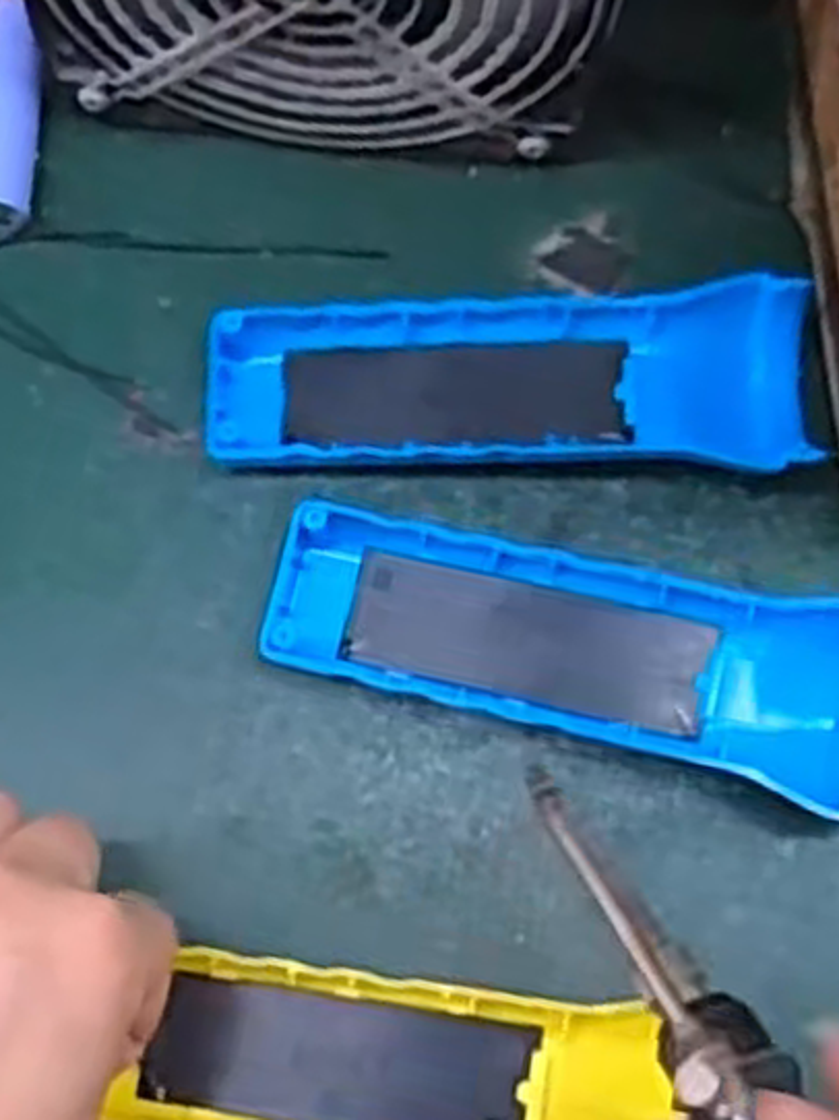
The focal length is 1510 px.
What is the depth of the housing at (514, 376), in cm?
39.7
